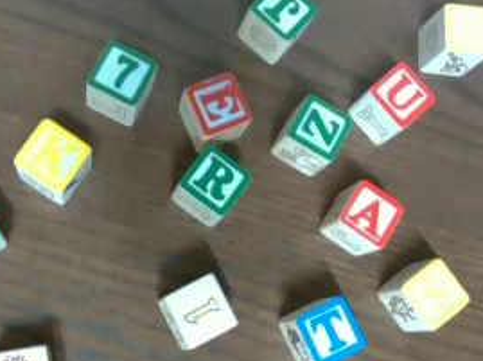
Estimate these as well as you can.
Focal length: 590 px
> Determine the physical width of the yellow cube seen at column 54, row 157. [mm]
33
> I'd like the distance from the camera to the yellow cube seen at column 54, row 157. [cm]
30.4
